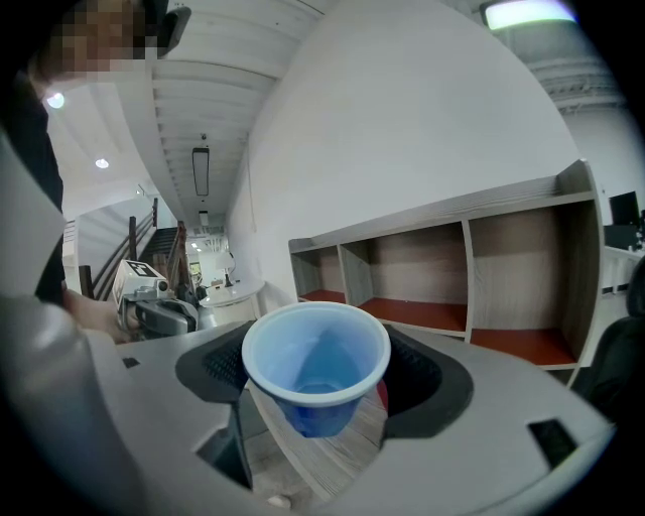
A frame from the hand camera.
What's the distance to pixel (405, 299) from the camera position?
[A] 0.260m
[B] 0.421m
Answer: [B] 0.421m
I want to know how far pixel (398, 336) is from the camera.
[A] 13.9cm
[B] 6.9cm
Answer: [B] 6.9cm
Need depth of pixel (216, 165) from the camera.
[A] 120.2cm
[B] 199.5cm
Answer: [B] 199.5cm
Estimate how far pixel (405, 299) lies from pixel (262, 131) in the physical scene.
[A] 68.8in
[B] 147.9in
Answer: [A] 68.8in
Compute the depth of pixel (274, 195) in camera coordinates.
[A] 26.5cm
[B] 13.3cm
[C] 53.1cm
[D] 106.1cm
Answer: [D] 106.1cm
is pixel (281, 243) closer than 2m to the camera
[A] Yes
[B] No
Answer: [A] Yes
